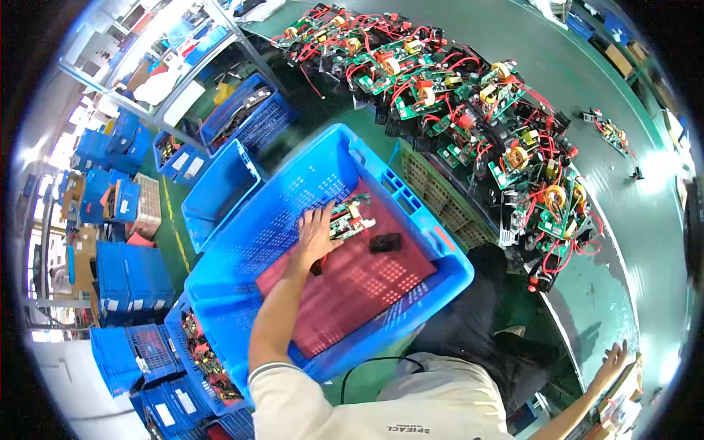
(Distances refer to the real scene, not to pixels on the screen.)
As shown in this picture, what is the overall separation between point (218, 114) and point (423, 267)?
5.245 feet

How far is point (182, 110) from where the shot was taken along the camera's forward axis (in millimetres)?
829

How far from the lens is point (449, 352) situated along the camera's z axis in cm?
46.7

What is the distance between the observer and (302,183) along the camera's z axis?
49.9 cm

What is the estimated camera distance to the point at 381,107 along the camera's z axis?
416 millimetres

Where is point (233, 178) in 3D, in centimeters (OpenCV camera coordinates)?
(-76.2, -34.3, 118.9)

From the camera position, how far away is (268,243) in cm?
61.1

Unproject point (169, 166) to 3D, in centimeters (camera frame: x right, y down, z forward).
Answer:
(-130.8, -47.1, 109.8)

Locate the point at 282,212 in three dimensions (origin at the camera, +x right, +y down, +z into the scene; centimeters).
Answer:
(-19.2, -5.6, 54.5)

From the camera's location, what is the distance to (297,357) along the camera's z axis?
65.0 centimetres

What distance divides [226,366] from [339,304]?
1.265ft

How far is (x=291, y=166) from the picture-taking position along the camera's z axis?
1.425 ft

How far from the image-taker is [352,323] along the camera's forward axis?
65.9cm

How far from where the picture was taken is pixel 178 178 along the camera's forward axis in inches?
47.67

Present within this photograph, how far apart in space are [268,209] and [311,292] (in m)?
0.315

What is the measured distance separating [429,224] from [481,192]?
0.373 ft
